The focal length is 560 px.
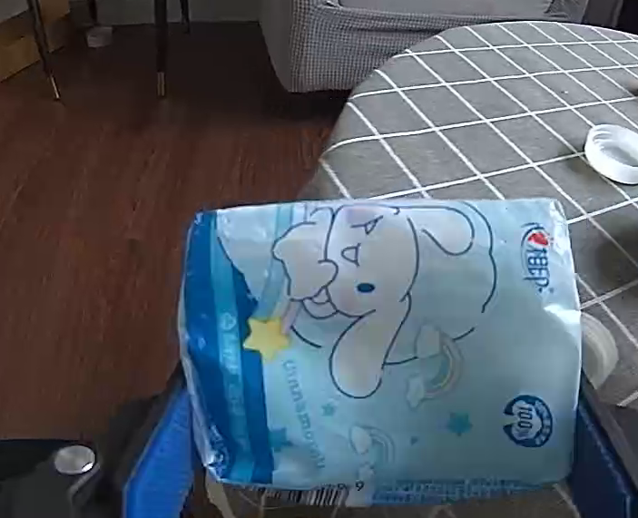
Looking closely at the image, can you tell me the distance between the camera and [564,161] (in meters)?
0.258

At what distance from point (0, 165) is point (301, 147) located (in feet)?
2.236

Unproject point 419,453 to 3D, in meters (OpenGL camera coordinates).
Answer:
(0.018, -0.036, -0.098)

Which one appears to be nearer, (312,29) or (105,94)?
(312,29)

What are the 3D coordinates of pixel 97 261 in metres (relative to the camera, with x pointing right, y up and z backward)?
(-0.380, -0.010, -0.906)

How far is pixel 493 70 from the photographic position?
325 mm

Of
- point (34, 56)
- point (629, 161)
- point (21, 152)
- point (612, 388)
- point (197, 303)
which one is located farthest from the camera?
point (34, 56)

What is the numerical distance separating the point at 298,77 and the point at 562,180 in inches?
35.48

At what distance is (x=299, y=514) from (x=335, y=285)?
22.0 centimetres

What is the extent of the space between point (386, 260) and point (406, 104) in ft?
0.688

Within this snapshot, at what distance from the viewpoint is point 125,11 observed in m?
1.561

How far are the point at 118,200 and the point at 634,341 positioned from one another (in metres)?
0.982

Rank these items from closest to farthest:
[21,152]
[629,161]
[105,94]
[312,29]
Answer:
[629,161], [312,29], [21,152], [105,94]

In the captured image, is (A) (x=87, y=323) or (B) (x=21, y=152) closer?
(A) (x=87, y=323)

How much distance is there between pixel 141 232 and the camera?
959 mm

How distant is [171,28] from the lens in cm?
157.3

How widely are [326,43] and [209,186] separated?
1.161 feet

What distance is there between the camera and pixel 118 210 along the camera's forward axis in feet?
3.273

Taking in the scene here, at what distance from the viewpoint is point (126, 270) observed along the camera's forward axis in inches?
35.17

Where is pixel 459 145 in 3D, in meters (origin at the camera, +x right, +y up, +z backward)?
(0.068, 0.055, -0.262)

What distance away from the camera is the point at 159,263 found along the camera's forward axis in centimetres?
90.8

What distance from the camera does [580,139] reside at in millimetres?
274

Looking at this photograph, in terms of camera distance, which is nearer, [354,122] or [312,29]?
[354,122]
